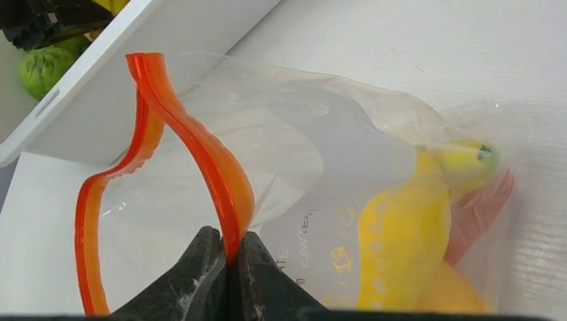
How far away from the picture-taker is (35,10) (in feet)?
1.343

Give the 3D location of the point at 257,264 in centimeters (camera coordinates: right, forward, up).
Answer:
(-0.6, 10.8, -2.5)

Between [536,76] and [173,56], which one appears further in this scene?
[173,56]

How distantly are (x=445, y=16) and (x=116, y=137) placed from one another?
0.356 meters

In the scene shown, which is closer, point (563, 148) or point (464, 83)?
point (563, 148)

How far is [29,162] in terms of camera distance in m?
0.656

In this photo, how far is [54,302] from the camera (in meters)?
0.548

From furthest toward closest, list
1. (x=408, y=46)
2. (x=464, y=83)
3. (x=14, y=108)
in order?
(x=14, y=108)
(x=408, y=46)
(x=464, y=83)

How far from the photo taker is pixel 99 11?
0.479 meters

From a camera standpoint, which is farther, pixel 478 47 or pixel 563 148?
pixel 478 47

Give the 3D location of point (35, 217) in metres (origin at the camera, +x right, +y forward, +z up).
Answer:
(-0.347, 0.613, -0.079)

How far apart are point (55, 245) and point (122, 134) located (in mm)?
192

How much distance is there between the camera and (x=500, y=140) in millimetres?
364

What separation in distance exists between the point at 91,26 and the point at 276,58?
0.647 ft

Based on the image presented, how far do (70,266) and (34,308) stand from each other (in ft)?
0.270

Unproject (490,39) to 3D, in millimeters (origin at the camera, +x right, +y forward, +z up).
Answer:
(162, 389, 96)

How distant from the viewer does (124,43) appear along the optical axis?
0.403 meters

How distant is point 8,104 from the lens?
20.02 inches

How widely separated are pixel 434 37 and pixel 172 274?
37.1 cm

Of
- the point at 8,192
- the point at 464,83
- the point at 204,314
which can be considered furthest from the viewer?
the point at 8,192

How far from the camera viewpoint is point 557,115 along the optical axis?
35.2 centimetres

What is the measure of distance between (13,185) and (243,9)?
457 mm

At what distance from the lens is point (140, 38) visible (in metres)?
0.410
